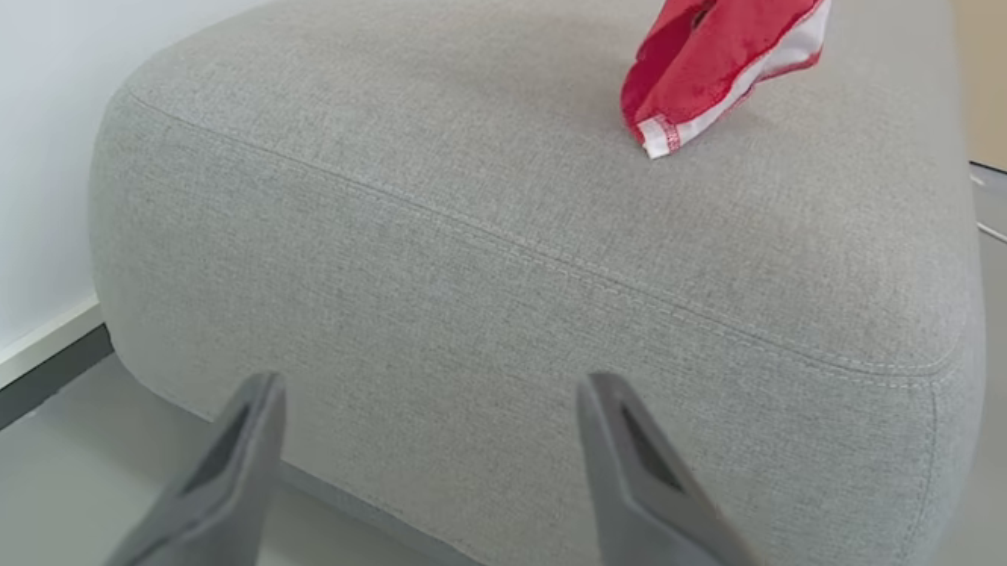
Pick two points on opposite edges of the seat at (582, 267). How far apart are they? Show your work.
Physical size ≈ 53.4 cm
Endpoints: (91, 251), (980, 280)
Size in the image = √((980 − 91)² + (280 − 251)²) = 889 px
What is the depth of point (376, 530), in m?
0.603
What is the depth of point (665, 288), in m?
0.354
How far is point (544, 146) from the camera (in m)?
0.396
